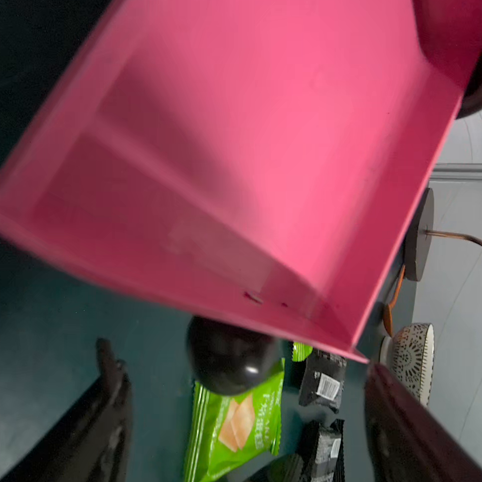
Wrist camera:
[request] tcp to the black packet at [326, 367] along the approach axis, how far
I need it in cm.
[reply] 12.1
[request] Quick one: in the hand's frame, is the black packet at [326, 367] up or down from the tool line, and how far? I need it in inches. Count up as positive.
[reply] -6.0
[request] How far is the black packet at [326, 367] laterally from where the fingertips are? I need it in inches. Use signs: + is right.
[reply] 2.4
